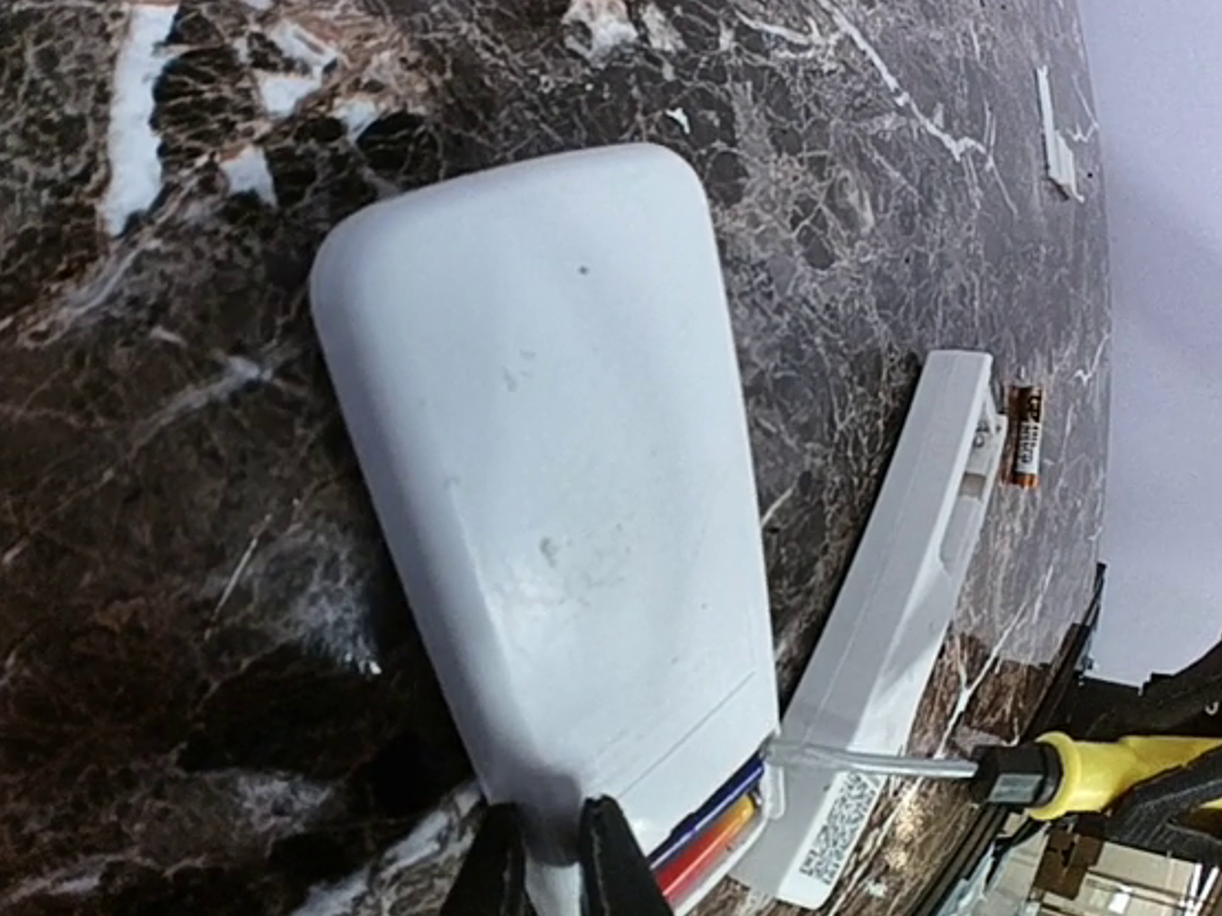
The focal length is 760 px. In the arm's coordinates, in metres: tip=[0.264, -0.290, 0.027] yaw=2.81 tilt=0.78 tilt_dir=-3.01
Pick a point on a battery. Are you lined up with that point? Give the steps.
Battery: pixel (1031, 395)
Spot straight below the gripper: (554, 830)
Error right in the image: about 0.281 m
Error up in the image: about 0.046 m
Image right, in the arm's axes = (cos(yaw), sin(yaw)) = (cos(2.81), sin(2.81)) = (-0.946, 0.326)
Image up, in the arm's axes = (-sin(yaw), cos(yaw)) = (-0.326, -0.946)
Move = error right * image right + error up * image up = 0.281 * (-0.946, 0.326) + 0.046 * (-0.326, -0.946) = (-0.281, 0.048) m
Target = tip + move = (0.264, -0.290) + (-0.281, 0.048) = (-0.017, -0.242) m
Length of the move = sqrt((-0.281)^2 + 0.048^2) = 0.285 m
Lined up (within 0.02 m)? 0.285 >= 0.02, so no
